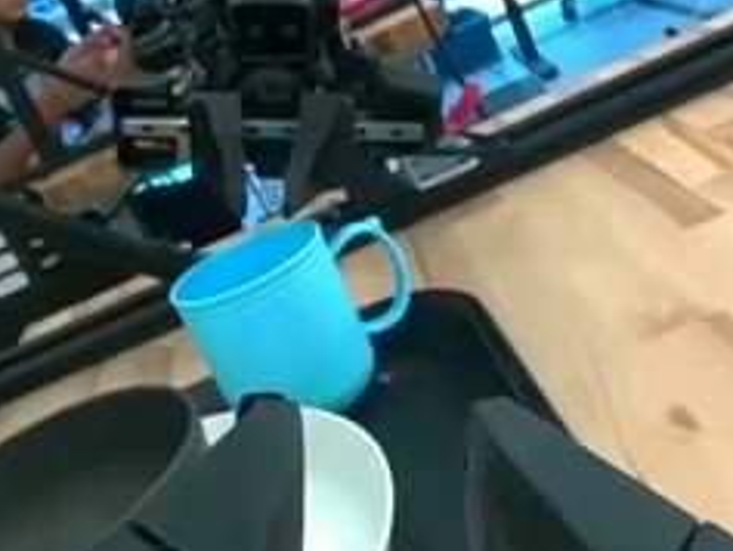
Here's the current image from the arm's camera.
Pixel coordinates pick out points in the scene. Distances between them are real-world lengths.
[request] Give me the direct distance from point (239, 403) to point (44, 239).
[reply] Approx. 33 cm
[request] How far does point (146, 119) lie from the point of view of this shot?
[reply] Approx. 57 cm
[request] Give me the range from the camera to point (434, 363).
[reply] Approx. 53 cm
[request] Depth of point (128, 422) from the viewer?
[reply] Approx. 45 cm
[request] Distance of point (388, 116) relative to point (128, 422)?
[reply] Approx. 24 cm
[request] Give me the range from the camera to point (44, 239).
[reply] Approx. 75 cm
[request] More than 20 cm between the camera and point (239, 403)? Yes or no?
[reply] Yes
